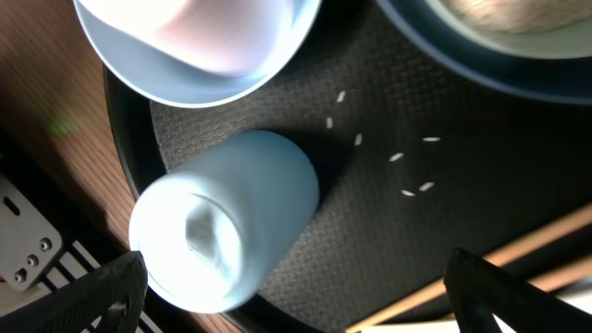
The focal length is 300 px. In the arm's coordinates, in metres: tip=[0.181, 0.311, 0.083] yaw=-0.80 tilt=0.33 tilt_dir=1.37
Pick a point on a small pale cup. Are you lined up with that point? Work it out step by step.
Small pale cup: at (222, 230)
Going straight down, the gripper lands at: (322, 200)
Offset right in the image ≈ -0.028 m
Offset up in the image ≈ 0.010 m (measured in the arm's xy plane; from this camera angle, the point appears below the landing spot)
Image right, in the arm's axes = (cos(yaw), sin(yaw)) = (cos(-0.80), sin(-0.80)) = (0.697, -0.717)
Image up, in the arm's axes = (-sin(yaw), cos(yaw)) = (0.717, 0.697)
Move = offset right × image right + offset up × image up = -0.028 × (0.697, -0.717) + 0.010 × (0.717, 0.697) = (-0.012, 0.027) m
New position = tip + move = (0.181, 0.311) + (-0.012, 0.027) = (0.169, 0.338) m
Distance to move = √((-0.012)² + 0.027²) = 0.030 m
Lined up (within 0.02 m)? 0.030 ≥ 0.02, so no
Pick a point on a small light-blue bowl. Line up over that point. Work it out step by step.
Small light-blue bowl: at (174, 79)
Going straight down, the gripper lands at: (322, 200)
Offset right in the image ≈ -0.073 m
Offset up in the image ≈ 0.070 m
Image right, in the arm's axes = (cos(yaw), sin(yaw)) = (cos(-0.80), sin(-0.80)) = (0.697, -0.717)
Image up, in the arm's axes = (-sin(yaw), cos(yaw)) = (0.717, 0.697)
Move = offset right × image right + offset up × image up = -0.073 × (0.697, -0.717) + 0.070 × (0.717, 0.697) = (-0.001, 0.101) m
New position = tip + move = (0.181, 0.311) + (-0.001, 0.101) = (0.180, 0.412) m
Distance to move = √((-0.001)² + 0.101²) = 0.101 m
Lined up before the move (within 0.02 m)? 0.101 ≥ 0.02, so no
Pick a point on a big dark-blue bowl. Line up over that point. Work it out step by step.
Big dark-blue bowl: at (518, 46)
Going straight down, the gripper lands at: (322, 200)
Offset right in the image ≈ 0.093 m
Offset up in the image ≈ 0.084 m
Image right, in the arm's axes = (cos(yaw), sin(yaw)) = (cos(-0.80), sin(-0.80)) = (0.697, -0.717)
Image up, in the arm's axes = (-sin(yaw), cos(yaw)) = (0.717, 0.697)
Move = offset right × image right + offset up × image up = 0.093 × (0.697, -0.717) + 0.084 × (0.717, 0.697) = (0.125, -0.008) m
New position = tip + move = (0.181, 0.311) + (0.125, -0.008) = (0.306, 0.303) m
Distance to move = √(0.125² + (-0.008)²) = 0.125 m
Lined up before the move (within 0.02 m)? 0.125 ≥ 0.02, so no
